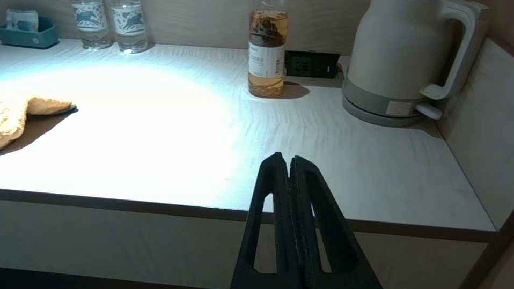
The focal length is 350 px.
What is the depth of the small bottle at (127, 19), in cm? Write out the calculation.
True span ~ 6.1 cm
Edge pixels: (113, 21), (143, 17)
Span in the image = sqrt((143 - 113)**2 + (21 - 17)**2) = 30 px
Distance from the camera = focal length * true span / span in the image = 350 * 6.1 / 30 = 71.2 cm
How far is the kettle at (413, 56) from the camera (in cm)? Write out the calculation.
True span ~ 16.8 cm
Edge pixels: (356, 37), (467, 74)
Span in the image = sqrt((467 - 356)**2 + (74 - 37)**2) = 117 px
Distance from the camera = focal length * true span / span in the image = 350 * 16.8 / 117 = 50.3 cm
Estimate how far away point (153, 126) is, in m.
0.528
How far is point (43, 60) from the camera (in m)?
0.709
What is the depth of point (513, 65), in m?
0.379
